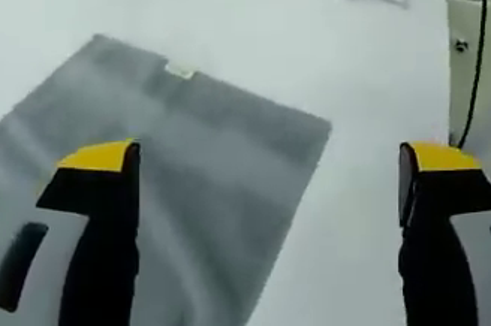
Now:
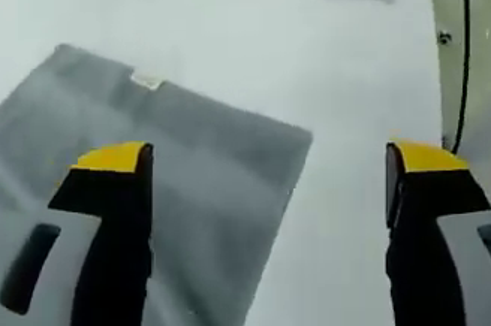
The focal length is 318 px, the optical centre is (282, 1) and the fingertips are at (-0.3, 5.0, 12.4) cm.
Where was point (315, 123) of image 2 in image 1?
[334, 116]
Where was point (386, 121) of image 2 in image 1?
[399, 119]
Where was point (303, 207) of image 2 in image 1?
[321, 192]
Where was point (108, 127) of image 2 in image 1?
[141, 113]
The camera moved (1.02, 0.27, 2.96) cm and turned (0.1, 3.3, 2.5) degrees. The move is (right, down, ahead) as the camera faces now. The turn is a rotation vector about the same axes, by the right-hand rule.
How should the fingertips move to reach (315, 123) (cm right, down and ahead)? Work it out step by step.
Match in image 1: (334, 116)
Lens distortion: small
With the camera's turn undone = (334, 116) rotated by (-0.1, -3.3, -2.5) degrees = (320, 114)
Disparity in y = 114 − 123 = -9 px, too small to triangulate
Depth ≈ 26.8 cm
Right of the camera ≈ 2.9 cm
Down from the camera ≈ 10.9 cm
Offset = (right, down, depth) − fingertips = (2.9, 10.9, 26.8) − (-0.3, 5.0, 12.4) = (3.2, 5.9, 14.4) cm
Between the fingers? no
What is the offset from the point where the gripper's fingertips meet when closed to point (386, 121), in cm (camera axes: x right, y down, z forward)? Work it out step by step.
Match in image 1: (399, 119)
Lens distortion: too large to triangulate
Depth ≈ 26.6 cm
Right of the camera ≈ 9.6 cm
Down from the camera ≈ 11.0 cm
Offset = (right, down, depth) − fingertips = (9.6, 11.0, 26.6) − (-0.3, 5.0, 12.4) = (9.9, 6.0, 14.2) cm
Between the fingers? no
